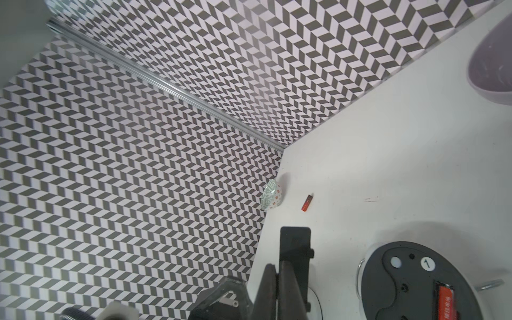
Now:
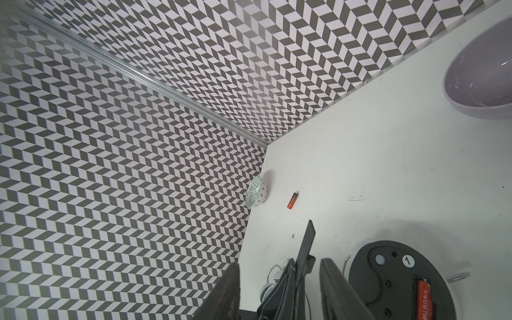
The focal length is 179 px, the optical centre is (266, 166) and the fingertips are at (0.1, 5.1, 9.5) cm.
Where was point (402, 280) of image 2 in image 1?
[421, 285]
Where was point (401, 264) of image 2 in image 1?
[419, 267]
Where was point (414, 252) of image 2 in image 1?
[435, 254]
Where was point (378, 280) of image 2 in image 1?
[393, 284]
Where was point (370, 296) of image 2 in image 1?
[386, 301]
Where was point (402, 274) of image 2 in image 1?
[420, 278]
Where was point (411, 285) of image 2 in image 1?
[431, 290]
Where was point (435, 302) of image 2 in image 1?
[459, 310]
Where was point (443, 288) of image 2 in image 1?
[469, 296]
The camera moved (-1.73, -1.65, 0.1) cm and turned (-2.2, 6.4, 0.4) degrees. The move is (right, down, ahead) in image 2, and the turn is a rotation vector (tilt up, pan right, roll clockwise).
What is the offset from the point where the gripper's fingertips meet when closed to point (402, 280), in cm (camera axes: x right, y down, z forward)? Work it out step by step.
In image 1: (421, 285)
Lens distortion: small
Without the rotation = (421, 285) rotated by (2.2, -6.4, -0.4) degrees = (387, 265)
Disparity in x = 387 − 402 = -15 px
Pixels from centre = 387 − 266 = 121 px
Depth = (focal length × move right − pixels from centre × move ahead) / disparity = (179 × (-1.73) − 121 × 0.1) / (-15) = (-309.67 − 12.1) / (-15) = -321.77 / (-15) = 21.5 cm
Right of the camera ≈ 16.3 cm
Down from the camera ≈ 12.8 cm
From the fingertips = (right, down, depth) − fingertips = (16.3, 12.8, 21.5) − (0.1, 5.1, 9.5) = (16.2, 7.7, 12.0) cm
Between the fingers? no
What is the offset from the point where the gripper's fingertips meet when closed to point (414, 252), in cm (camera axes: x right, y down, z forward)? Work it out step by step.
In image 1: (435, 254)
Lens distortion: small
Without the rotation = (435, 254) rotated by (2.2, -6.4, -0.4) degrees = (399, 237)
Disparity in x = 399 − 414 = -15 px
Pixels from centre = 399 − 266 = 133 px
Depth = (focal length × move right − pixels from centre × move ahead) / disparity = (179 × (-1.73) − 133 × 0.1) / (-15) = (-309.67 − 13.3) / (-15) = -322.97 / (-15) = 21.5 cm
Right of the camera ≈ 17.8 cm
Down from the camera ≈ 9.6 cm
From the fingertips = (right, down, depth) − fingertips = (17.8, 9.6, 21.5) − (0.1, 5.1, 9.5) = (17.7, 4.5, 12.0) cm
Between the fingers? no
